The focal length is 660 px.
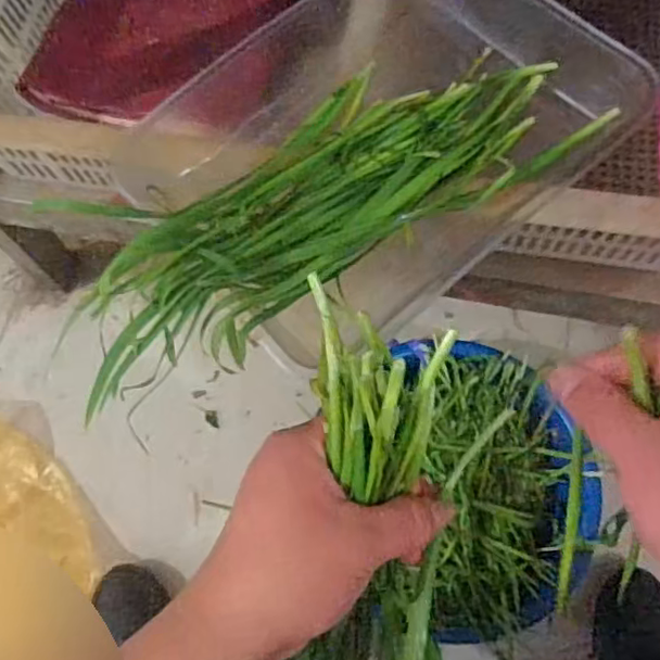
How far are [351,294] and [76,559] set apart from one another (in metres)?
0.576

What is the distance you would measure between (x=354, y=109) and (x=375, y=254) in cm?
13.3

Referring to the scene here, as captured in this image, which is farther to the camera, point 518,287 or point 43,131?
point 518,287

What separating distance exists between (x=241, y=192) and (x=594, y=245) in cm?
32.6

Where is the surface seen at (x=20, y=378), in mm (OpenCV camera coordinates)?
(-428, 67, 912)

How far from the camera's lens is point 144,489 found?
0.868 meters

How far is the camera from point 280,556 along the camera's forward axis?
10.77 inches

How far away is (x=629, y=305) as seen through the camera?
66.2 cm

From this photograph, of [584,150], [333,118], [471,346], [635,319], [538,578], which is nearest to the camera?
[584,150]

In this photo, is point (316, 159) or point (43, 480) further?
point (43, 480)

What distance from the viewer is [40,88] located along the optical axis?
717mm

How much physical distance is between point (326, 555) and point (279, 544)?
2.0 centimetres

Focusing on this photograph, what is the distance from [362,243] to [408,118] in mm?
116

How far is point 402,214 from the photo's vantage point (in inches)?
19.52

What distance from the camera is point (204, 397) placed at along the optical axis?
90.6cm

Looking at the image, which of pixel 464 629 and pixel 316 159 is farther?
pixel 464 629

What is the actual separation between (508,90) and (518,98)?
1.3cm

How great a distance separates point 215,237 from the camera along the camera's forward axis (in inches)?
18.20

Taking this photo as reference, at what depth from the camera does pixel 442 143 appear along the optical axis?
1.681 feet

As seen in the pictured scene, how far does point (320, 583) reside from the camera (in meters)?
0.271

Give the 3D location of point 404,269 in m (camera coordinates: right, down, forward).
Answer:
(0.056, -0.045, 0.494)

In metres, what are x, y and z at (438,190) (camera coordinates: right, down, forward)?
(0.082, -0.106, 0.501)

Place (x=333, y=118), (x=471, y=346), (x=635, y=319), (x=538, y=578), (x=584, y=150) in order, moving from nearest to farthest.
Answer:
(x=584, y=150) < (x=333, y=118) < (x=635, y=319) < (x=538, y=578) < (x=471, y=346)
